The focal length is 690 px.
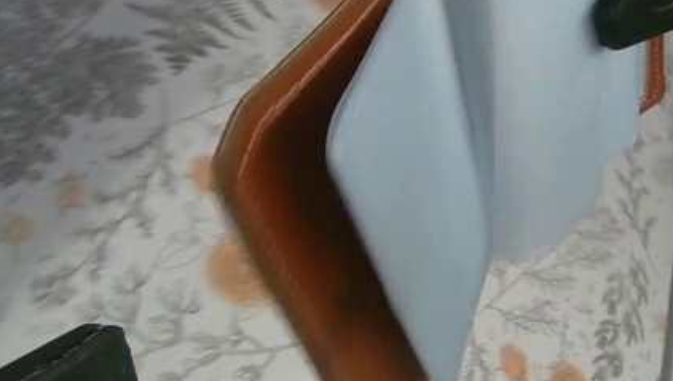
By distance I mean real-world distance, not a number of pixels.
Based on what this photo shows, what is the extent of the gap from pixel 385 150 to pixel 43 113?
0.292 m

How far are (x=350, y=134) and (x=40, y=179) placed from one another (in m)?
0.281

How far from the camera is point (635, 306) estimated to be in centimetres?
45.6

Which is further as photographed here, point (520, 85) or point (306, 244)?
point (520, 85)

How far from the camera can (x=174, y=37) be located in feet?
1.370

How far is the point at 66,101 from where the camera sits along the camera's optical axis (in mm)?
376

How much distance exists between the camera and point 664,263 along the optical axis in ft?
1.590

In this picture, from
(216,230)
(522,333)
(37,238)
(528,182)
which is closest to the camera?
(528,182)

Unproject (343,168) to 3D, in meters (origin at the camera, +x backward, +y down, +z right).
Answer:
(-0.107, -0.004, 0.001)

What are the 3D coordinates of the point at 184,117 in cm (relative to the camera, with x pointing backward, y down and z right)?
(-39.6, -4.1, -8.2)

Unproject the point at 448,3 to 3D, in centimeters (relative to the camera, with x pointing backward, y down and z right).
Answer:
(-14.7, -4.1, 2.5)

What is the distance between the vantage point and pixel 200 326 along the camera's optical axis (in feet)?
1.144

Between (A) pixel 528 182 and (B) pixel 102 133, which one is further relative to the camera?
(B) pixel 102 133

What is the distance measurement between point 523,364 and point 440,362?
27.3 cm

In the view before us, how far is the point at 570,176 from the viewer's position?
18.6cm

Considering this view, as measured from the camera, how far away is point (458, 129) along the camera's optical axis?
15.6 cm

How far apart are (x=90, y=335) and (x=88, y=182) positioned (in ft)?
0.921

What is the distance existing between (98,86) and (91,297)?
4.52 inches

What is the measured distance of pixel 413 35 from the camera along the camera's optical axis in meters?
0.133

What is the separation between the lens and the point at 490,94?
15.7cm

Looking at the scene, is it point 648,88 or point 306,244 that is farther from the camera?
point 648,88

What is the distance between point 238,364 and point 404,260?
233 millimetres

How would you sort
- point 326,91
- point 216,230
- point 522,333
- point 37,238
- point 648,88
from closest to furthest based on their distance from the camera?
point 326,91 → point 648,88 → point 37,238 → point 216,230 → point 522,333
